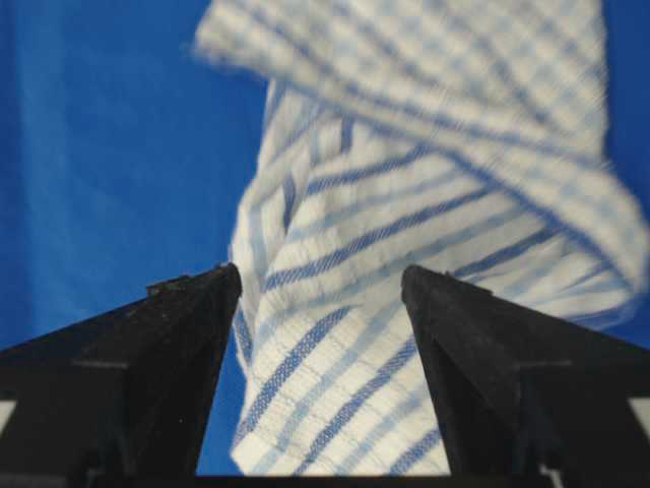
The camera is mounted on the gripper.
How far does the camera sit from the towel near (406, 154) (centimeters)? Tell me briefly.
26.4 cm or so.
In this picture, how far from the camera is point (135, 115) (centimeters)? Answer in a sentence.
Its depth is about 26.3 cm.
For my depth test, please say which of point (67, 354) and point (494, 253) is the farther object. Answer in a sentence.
Point (494, 253) lies farther out.
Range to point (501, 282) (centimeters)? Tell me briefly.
Roughly 25.5 cm.
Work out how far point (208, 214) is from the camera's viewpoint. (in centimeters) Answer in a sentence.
It's 26.1 cm away.
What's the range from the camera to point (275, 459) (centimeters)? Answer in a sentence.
It's about 24.4 cm away.
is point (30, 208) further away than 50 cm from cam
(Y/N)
N.
